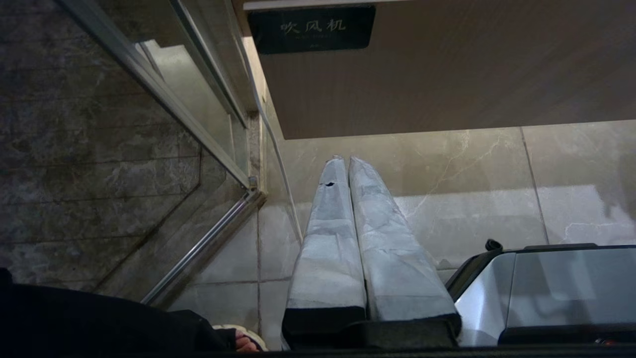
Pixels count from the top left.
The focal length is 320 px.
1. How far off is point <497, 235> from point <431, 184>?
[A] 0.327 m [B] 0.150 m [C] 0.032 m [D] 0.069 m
B
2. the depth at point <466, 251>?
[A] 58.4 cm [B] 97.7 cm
A
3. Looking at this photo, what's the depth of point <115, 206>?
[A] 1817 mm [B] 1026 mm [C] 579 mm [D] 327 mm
C
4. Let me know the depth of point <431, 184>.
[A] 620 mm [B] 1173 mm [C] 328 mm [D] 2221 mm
A
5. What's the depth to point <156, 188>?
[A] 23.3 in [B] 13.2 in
A
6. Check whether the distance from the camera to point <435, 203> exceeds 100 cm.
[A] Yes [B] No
B
